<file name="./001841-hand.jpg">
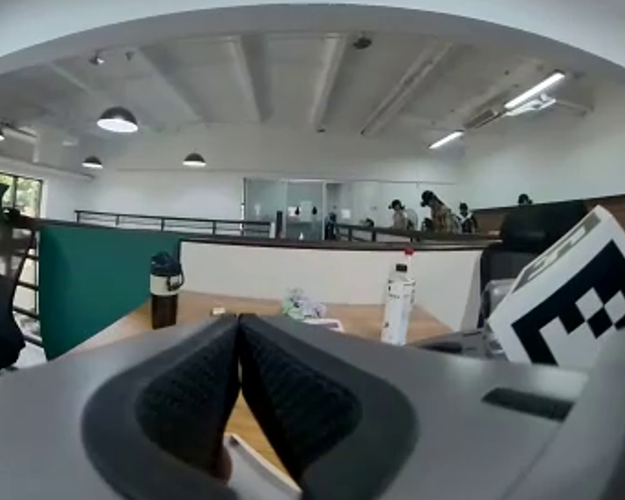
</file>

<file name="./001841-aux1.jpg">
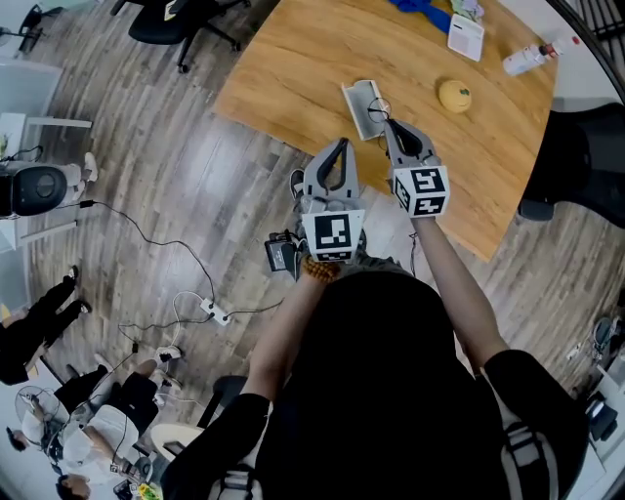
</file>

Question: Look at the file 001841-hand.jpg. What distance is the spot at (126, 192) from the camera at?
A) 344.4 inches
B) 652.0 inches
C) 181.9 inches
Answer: C

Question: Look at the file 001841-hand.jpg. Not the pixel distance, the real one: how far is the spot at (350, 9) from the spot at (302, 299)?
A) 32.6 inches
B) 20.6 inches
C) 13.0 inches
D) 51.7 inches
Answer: D

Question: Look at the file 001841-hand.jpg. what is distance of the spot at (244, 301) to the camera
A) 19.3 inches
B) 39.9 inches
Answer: B

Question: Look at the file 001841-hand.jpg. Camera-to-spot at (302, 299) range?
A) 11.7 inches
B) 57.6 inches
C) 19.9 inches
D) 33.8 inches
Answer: D

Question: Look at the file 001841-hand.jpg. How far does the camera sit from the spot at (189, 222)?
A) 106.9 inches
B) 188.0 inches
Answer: B

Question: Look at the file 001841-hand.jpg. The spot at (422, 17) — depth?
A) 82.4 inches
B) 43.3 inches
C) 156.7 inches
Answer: B

